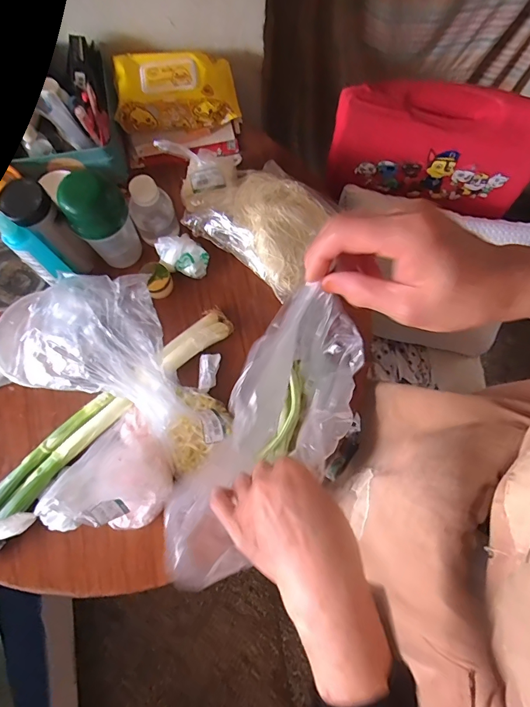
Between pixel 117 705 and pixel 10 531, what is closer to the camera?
pixel 10 531

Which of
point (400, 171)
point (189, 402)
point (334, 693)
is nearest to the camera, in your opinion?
point (334, 693)

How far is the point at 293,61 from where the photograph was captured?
974 millimetres

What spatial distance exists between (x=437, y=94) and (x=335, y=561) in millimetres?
797

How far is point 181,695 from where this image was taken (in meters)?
1.174

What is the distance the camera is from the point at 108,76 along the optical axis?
700 mm

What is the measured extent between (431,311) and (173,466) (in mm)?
444

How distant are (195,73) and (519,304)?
0.682 m

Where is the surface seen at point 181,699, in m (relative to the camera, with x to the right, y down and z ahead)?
(-0.244, 1.014, 1.173)

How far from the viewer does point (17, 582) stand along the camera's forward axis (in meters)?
0.579

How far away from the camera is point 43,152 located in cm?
65.6

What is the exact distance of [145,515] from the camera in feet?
1.871

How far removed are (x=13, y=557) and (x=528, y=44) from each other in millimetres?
1584

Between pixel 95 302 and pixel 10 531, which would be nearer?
pixel 10 531

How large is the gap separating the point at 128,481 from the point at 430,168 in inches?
31.16

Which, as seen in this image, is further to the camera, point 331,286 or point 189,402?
point 189,402

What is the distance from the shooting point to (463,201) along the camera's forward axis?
860 millimetres

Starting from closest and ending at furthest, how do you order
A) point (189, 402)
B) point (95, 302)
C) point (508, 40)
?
point (95, 302) < point (189, 402) < point (508, 40)

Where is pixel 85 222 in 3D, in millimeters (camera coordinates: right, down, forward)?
(-245, -179, 546)

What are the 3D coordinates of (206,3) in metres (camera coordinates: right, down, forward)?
(-0.098, -0.588, 0.671)

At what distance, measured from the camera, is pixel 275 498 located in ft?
1.030

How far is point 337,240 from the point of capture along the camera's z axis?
0.253 metres

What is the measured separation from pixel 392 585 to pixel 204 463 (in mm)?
289
